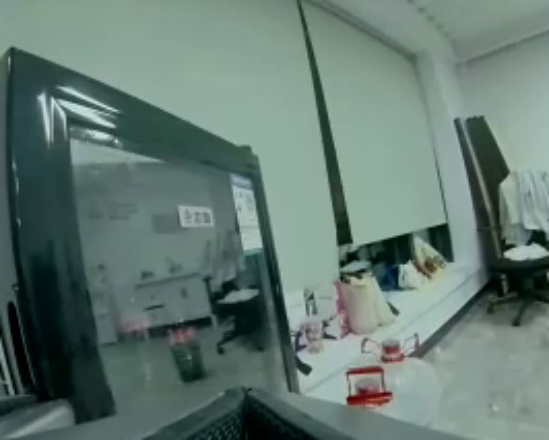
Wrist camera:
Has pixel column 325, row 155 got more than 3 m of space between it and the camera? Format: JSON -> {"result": false}
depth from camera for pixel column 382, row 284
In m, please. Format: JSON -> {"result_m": 2.27}
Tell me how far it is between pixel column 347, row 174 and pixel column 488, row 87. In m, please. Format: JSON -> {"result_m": 2.74}
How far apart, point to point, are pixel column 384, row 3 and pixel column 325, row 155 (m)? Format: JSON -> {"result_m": 1.92}
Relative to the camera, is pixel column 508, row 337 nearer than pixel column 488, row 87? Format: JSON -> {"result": true}
